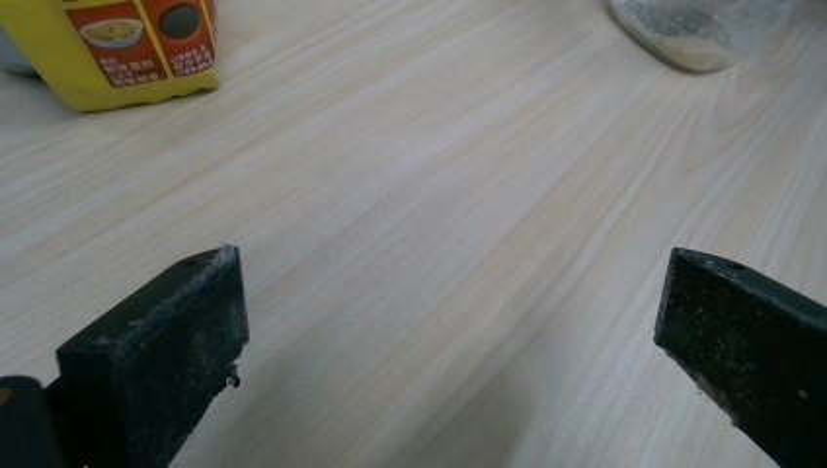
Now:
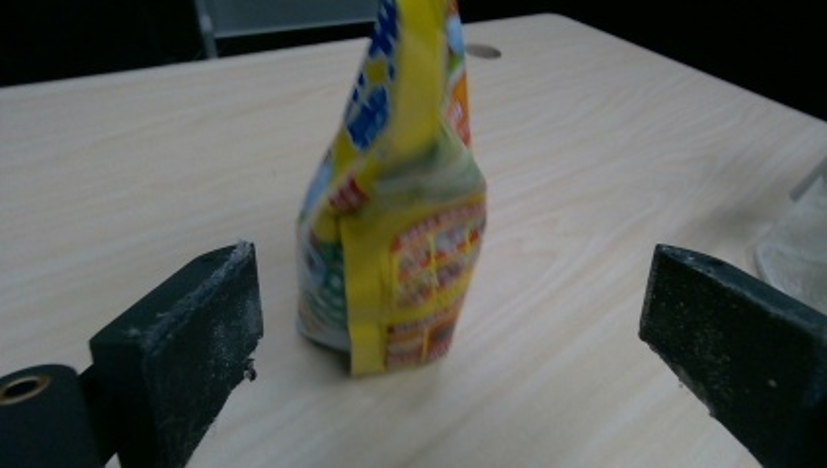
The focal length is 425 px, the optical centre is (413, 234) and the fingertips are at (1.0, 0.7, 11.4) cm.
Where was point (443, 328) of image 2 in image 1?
[176, 14]
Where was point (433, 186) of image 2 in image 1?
out of view
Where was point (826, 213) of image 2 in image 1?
out of view
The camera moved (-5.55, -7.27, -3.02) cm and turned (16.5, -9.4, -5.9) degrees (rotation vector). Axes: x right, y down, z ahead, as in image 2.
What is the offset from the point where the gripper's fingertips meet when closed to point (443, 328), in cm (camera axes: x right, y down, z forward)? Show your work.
Match in image 1: (176, 14)
Lens distortion: small
Corrected for the turn = (176, 14) rotated by (-16.5, 9.4, 5.9) degrees = (292, 146)
Shift in y = 146 - 328 = -182 px
Pixels from centre = 146 - 234 = -88 px
Depth = (focal length * move down - pixels from centre * move ahead) / shift = (425 * (-7.27) - (-88) * (-3.02)) / (-182) = (-3089.75 - 265.76) / (-182) = -3355.51 / (-182) = 18.4 cm
Right of the camera = (x - centre x) * depth / focal length = (443 - 413) * 18.4 / 425 = 1.3 cm
Down from the camera = (y - centre y) * depth / focal length = (328 - 234) * 18.4 / 425 = 4.1 cm
From the fingertips = (right, down, depth) - fingertips = (1.3, 4.1, 18.4) - (1.0, 0.7, 11.4) = (0.3, 3.4, 7.0) cm
Between the fingers? no
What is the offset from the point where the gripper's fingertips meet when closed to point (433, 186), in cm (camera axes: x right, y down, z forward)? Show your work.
Match in image 1: out of view, so can't triangulate
Estimated depth ~ 12.1 cm
Right of the camera = (x - centre x) * depth / focal length = (433 - 413) * 12.1 / 425 = 0.6 cm
Down from the camera = (y - centre y) * depth / focal length = (186 - 234) * 12.1 / 425 = -1.4 cm
From the fingertips = (right, down, depth) - fingertips = (0.6, -1.4, 12.1) - (1.0, 0.7, 11.4) = (-0.4, -2.1, 0.7) cm
Between the fingers? maybe
